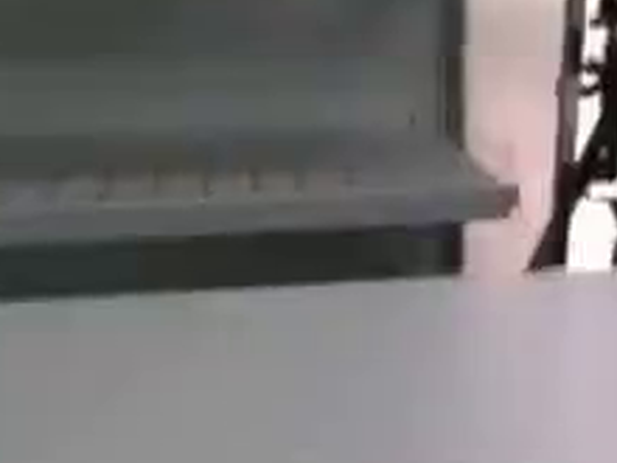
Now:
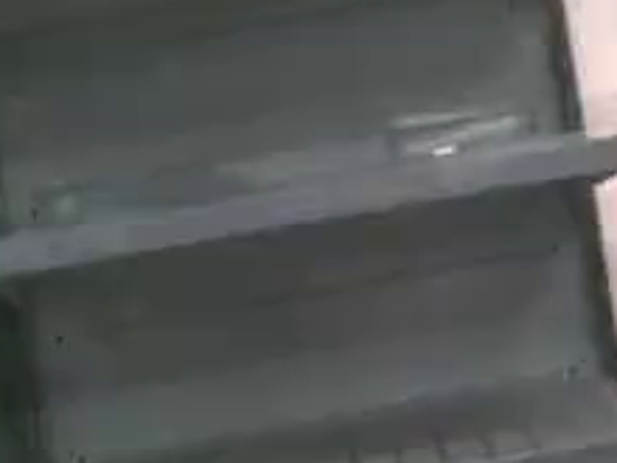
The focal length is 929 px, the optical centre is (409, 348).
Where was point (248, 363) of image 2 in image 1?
[50, 53]
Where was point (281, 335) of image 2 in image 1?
[92, 27]
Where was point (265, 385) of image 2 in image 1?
[68, 82]
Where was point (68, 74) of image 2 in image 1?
out of view
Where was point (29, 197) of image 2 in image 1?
out of view
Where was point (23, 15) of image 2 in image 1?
out of view
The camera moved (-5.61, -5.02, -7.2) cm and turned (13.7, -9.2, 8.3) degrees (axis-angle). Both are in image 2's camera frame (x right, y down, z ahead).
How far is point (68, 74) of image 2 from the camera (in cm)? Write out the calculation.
Same point in image 1: out of view, so can't triangulate
Depth ≈ 139.8 cm
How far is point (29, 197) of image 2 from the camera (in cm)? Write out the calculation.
Same point in image 1: out of view, so can't triangulate
Depth ≈ 139.9 cm
